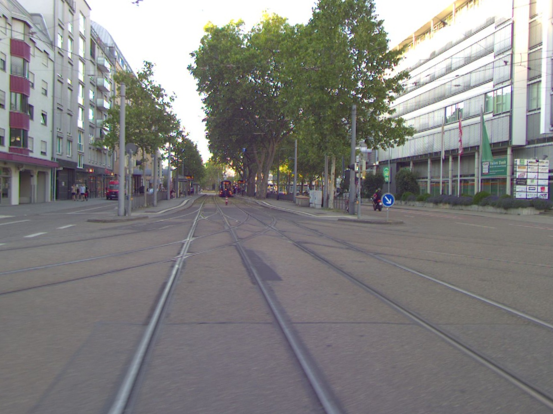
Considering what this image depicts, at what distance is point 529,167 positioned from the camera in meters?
35.3

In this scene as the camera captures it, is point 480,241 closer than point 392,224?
Yes

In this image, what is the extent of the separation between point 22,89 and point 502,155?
160 feet

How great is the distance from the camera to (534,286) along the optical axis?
7666mm

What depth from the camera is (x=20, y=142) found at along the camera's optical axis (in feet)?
106

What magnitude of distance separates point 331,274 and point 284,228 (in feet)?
28.2

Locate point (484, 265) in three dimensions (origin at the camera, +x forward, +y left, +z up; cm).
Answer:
(951, -436, -119)

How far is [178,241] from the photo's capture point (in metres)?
12.0

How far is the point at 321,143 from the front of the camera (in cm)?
2818

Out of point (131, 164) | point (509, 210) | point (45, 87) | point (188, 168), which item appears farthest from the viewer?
point (188, 168)

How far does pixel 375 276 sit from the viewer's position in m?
8.01

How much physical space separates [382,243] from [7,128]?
3114cm

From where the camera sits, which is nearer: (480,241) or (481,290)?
(481,290)

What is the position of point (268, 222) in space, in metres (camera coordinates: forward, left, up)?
(19.84, 0.40, -0.66)

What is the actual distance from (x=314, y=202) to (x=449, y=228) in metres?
17.4

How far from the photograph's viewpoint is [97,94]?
58.0 meters

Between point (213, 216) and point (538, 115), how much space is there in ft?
116

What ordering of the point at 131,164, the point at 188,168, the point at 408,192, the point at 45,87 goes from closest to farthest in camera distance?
1. the point at 131,164
2. the point at 45,87
3. the point at 408,192
4. the point at 188,168

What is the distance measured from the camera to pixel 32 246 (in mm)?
10014

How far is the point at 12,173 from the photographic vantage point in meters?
32.4

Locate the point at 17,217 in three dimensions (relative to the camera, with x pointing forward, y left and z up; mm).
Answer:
(19293, 12448, -515)

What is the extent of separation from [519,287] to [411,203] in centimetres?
4547

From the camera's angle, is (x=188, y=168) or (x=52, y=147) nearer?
(x=52, y=147)
